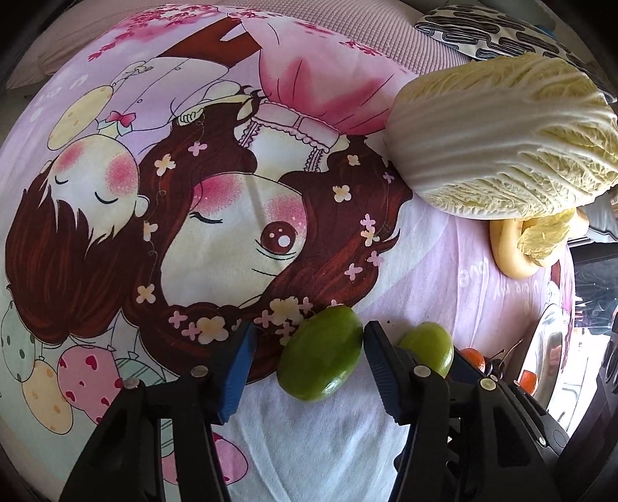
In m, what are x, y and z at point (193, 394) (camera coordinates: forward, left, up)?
(0.065, 0.038, -0.043)

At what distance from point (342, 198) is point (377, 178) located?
3.5 centimetres

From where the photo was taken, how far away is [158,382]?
10.3 cm

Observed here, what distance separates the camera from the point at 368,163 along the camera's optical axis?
6.13 inches

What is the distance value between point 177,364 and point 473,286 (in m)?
0.23

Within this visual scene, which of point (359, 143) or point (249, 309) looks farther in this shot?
point (359, 143)

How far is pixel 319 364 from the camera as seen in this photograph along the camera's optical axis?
10.7 centimetres

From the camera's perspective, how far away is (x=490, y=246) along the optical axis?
7.16 inches

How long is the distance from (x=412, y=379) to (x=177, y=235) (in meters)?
0.13

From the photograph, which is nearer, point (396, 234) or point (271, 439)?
point (271, 439)

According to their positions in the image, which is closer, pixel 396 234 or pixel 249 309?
pixel 249 309

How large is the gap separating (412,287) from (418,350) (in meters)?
0.04

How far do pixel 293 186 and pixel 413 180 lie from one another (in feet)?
0.26

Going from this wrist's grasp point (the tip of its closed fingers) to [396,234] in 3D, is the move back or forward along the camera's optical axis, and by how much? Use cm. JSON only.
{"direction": "forward", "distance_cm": 2.2}

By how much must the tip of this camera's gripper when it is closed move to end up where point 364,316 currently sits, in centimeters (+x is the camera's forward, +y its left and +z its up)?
(1.0, -3.5, 0.3)

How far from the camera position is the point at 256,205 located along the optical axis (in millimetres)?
130

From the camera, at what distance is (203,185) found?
0.12m

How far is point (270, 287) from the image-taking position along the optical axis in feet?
0.42

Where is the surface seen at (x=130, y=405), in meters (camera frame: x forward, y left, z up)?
(0.052, 0.059, -0.047)

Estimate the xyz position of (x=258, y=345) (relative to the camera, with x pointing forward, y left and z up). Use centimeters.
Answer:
(12.4, 2.7, -4.4)

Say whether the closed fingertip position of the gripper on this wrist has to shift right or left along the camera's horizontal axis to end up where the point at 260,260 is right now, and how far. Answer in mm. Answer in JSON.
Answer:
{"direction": "left", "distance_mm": 25}

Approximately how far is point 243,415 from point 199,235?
10.6cm

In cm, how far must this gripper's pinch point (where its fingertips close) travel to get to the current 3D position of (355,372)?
4.4

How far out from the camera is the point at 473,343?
6.48 inches

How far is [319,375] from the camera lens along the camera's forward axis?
106mm
